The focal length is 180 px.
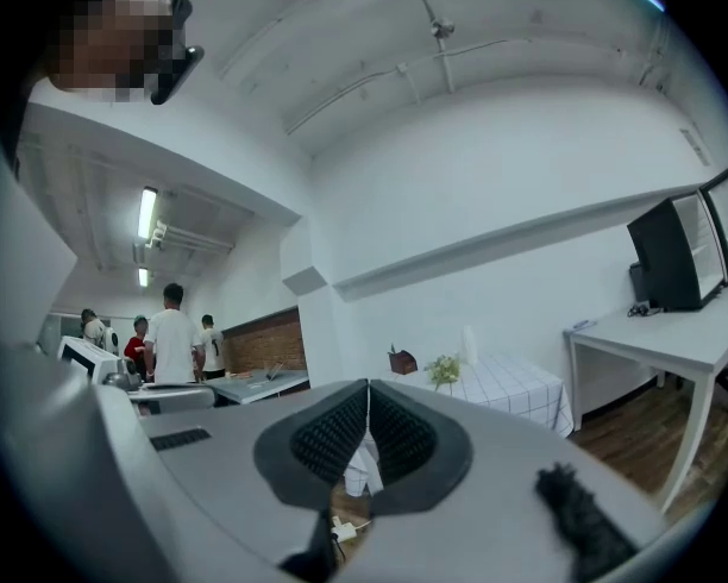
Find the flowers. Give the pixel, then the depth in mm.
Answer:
[443,370], 722 mm

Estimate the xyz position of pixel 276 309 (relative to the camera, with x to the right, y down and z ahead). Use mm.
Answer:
(-985, 208, 1907)

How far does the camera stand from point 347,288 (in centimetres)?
159.6

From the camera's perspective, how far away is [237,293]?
2.443 meters

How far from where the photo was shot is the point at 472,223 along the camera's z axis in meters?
1.004

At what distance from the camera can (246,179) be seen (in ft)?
3.618

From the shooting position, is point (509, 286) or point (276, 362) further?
point (276, 362)

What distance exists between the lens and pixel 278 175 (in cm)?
138.9

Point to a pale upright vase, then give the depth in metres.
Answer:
(471, 342), 0.843 metres

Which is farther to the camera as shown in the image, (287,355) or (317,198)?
(287,355)

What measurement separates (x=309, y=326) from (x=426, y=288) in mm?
1026

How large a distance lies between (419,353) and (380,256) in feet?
2.538

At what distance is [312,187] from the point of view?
69.61 inches

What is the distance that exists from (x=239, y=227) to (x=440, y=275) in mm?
3271

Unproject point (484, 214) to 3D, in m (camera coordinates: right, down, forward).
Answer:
(0.776, -0.496, 0.968)

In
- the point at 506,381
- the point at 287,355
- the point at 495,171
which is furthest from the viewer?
the point at 287,355

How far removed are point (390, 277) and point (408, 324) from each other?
0.389 m

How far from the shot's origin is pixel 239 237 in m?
2.644

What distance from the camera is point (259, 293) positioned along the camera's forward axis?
6.921 feet
